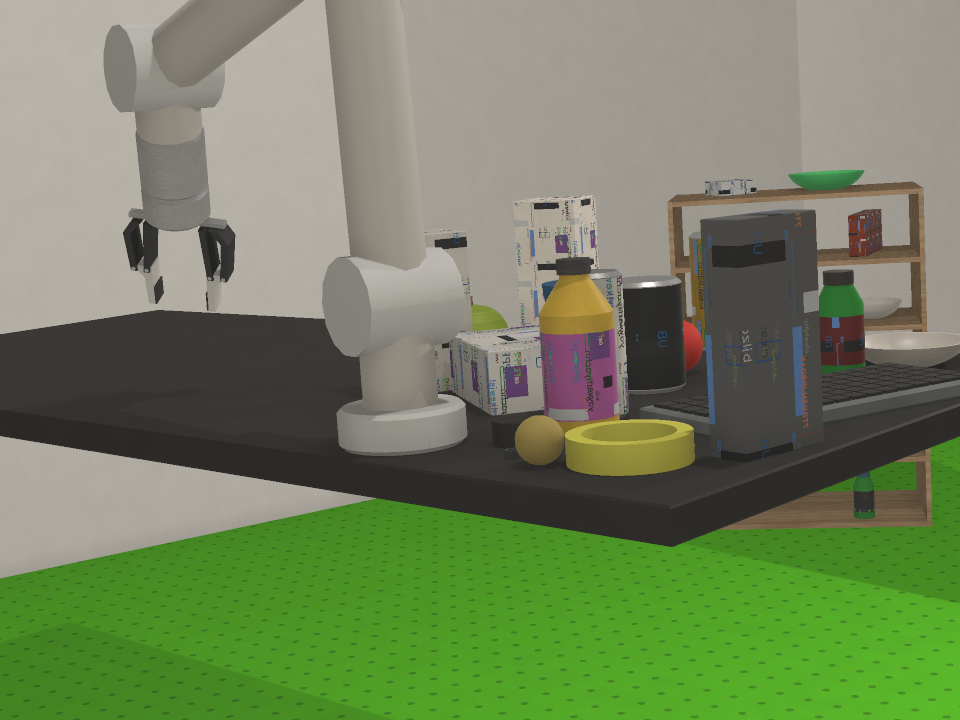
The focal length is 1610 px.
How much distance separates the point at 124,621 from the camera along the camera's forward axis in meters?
3.239

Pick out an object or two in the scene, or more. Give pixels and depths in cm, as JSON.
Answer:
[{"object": "can", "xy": [654, 334], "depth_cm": 156.9}, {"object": "box", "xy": [762, 333], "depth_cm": 124.8}]

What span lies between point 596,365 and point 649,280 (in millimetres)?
230

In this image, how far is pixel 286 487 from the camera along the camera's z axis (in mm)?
4023

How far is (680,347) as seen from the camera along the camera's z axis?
5.208ft

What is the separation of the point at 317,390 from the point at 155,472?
217.7 centimetres

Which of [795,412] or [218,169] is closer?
[795,412]

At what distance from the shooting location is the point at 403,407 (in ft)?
4.525

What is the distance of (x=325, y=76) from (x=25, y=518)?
128.7 centimetres

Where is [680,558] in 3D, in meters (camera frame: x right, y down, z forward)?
(0.426, 0.422, 3.427)

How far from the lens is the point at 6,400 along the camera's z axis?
1.817 metres

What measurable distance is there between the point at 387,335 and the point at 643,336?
1.042 ft

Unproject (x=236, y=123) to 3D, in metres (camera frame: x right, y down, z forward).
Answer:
(-0.583, -0.567, 3.865)

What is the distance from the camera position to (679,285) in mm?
1583

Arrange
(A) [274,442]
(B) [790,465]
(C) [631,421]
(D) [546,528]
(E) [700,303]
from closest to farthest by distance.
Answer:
(B) [790,465]
(C) [631,421]
(A) [274,442]
(E) [700,303]
(D) [546,528]

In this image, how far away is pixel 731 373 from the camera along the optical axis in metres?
1.247

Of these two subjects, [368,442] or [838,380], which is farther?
[838,380]

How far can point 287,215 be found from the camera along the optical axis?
396.2 cm
